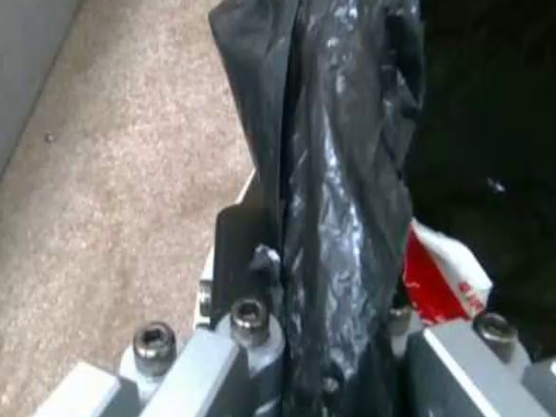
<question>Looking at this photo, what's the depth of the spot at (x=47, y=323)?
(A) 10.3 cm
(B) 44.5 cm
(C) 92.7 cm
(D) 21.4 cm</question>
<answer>B</answer>
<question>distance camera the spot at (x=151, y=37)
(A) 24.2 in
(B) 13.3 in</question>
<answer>A</answer>
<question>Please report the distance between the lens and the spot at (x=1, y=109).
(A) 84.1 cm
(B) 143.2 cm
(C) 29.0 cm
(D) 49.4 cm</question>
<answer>D</answer>
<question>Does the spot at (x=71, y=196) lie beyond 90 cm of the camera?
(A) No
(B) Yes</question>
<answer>A</answer>
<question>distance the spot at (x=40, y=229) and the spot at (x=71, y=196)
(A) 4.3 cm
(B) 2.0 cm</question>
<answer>A</answer>
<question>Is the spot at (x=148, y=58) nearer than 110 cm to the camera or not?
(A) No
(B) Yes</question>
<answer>B</answer>
